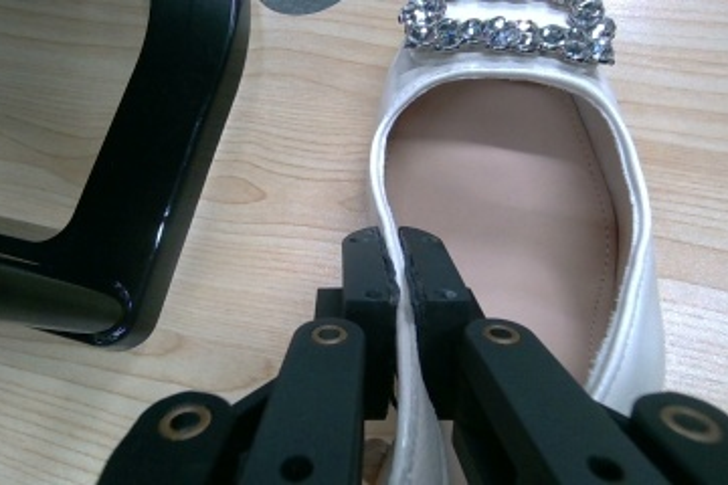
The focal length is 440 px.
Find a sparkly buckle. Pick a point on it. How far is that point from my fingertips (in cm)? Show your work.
Where the fingertips would meet: pixel (387, 267), depth: about 11.2 cm
Sparkly buckle: pixel (579, 43), depth: about 10.9 cm
Forward = object depth - fingertip depth = 10.9 - 11.2 = -0.3 cm
Right of the fingertips: about 4.8 cm
Down from the fingertips: about -5.6 cm
Straight-line distance = sqrt(forward^2 + right^2 + down^2) = sqrt((-0.3)^2 + 4.8^2 + (-5.6)^2) = 7.4 cm
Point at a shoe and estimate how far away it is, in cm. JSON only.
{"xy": [506, 172], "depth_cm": 14.7}
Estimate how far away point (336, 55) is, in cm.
17.6
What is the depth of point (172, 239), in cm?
15.6
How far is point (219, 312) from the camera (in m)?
0.15
